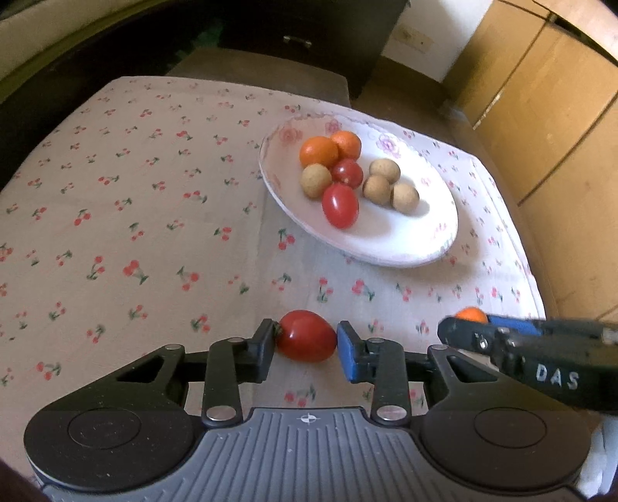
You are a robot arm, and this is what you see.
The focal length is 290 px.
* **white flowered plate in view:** Yes.
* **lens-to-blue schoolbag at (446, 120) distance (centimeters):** No blue schoolbag in view.
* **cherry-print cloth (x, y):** (135, 216)
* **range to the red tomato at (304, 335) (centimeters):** 14.5
